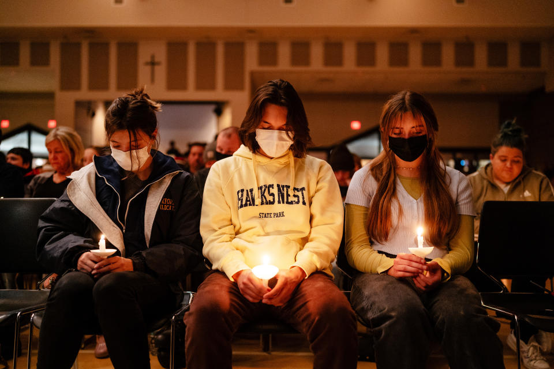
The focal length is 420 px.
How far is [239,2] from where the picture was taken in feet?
28.1

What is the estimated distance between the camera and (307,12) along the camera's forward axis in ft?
28.2

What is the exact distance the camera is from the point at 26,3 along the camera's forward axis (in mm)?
8641

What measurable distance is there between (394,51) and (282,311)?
8656 millimetres

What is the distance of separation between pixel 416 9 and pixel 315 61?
7.48 feet

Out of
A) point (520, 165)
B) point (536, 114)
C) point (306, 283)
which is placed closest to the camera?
point (306, 283)

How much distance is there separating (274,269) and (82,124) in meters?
9.48

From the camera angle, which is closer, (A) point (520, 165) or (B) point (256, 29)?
(A) point (520, 165)

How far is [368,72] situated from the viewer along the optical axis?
9570mm

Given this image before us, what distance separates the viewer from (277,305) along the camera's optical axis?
1772 millimetres

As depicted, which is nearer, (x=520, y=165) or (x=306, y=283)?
(x=306, y=283)

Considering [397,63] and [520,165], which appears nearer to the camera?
[520,165]

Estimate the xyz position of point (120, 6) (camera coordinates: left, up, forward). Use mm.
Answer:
(3211, 3663, 8688)

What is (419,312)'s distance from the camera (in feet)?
5.45

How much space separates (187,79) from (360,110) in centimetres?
495

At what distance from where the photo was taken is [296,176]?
6.93ft

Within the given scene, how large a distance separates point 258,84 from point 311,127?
2289mm

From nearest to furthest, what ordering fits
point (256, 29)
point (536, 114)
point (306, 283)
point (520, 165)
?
point (306, 283) < point (520, 165) < point (256, 29) < point (536, 114)

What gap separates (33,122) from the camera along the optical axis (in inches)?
482

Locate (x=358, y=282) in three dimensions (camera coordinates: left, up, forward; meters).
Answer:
(-0.38, -0.46, 1.97)

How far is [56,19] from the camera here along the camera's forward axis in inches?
342

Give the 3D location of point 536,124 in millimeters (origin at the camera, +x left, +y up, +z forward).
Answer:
(-6830, 1584, 11094)

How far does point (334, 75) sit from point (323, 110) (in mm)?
2037
